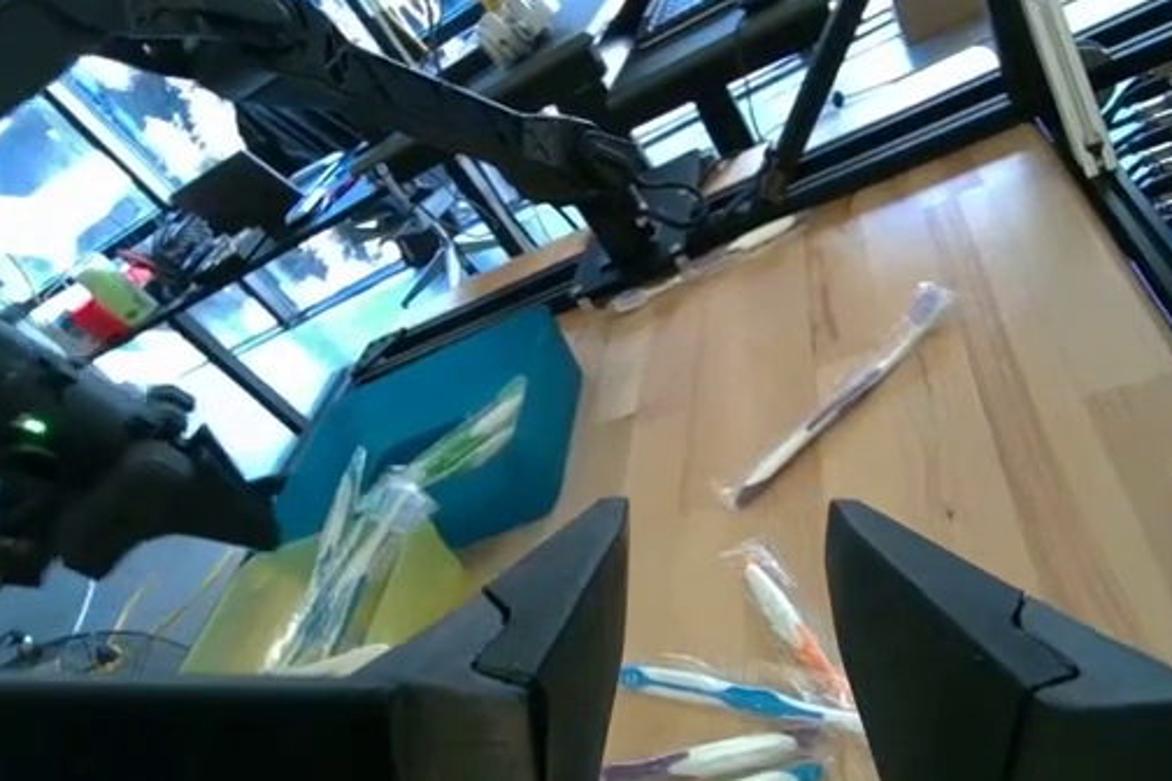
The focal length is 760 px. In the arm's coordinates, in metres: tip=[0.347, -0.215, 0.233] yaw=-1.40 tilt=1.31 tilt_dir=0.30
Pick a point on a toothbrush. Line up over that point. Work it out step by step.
Toothbrush: at (691, 686)
Spot straight below the gripper: below the image
Offset right in the image ≈ -0.103 m
Offset up in the image ≈ 0.137 m
Image right, in the arm's axes = (cos(yaw), sin(yaw)) = (cos(-1.40), sin(-1.40)) = (0.170, -0.985)
Image up, in the arm's axes = (-sin(yaw), cos(yaw)) = (0.985, 0.170)
Move = offset right × image right + offset up × image up = -0.103 × (0.170, -0.985) + 0.137 × (0.985, 0.170) = (0.117, 0.125) m
Target = tip + move = (0.347, -0.215) + (0.117, 0.125) = (0.464, -0.090) m
Distance to move = √(0.117² + 0.125²) = 0.171 m
Already lined up (within 0.02 m)? 0.171 ≥ 0.02, so no
